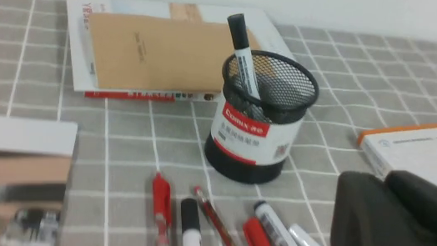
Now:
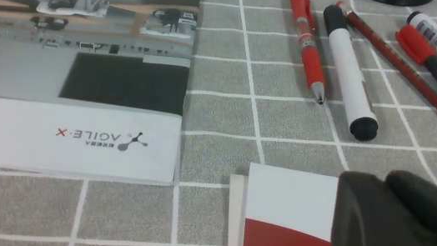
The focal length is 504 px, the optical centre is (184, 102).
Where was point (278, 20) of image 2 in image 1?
[139, 210]
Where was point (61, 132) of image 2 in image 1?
out of view
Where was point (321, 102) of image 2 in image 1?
out of view
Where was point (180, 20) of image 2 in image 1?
[42, 223]
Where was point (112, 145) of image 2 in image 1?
out of view
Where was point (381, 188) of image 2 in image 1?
on the gripper
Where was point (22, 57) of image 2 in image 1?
out of view
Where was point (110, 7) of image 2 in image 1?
out of view
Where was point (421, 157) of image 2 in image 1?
out of view
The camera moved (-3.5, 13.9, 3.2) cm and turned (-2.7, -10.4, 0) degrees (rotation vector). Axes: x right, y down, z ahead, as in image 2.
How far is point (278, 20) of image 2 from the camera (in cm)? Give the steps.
Same point in image 1: (139, 210)
Lens distortion: small
Without the rotation = (139, 210) rotated by (2.7, 10.4, 0) degrees = (231, 185)
Shift in y = 185 - 20 = 165 px
Pixels from centre = 185 - 102 = 83 px
Depth = (focal length * move down - pixels from centre * move ahead) / shift = (504 * 13.9 - 83 * 3.2) / 165 = (7005.6 - 265.6) / 165 = 6740 / 165 = 40.8 cm
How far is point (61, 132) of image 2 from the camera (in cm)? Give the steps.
Same point in image 1: out of view, so can't triangulate
Estimated depth ≈ 29.1 cm
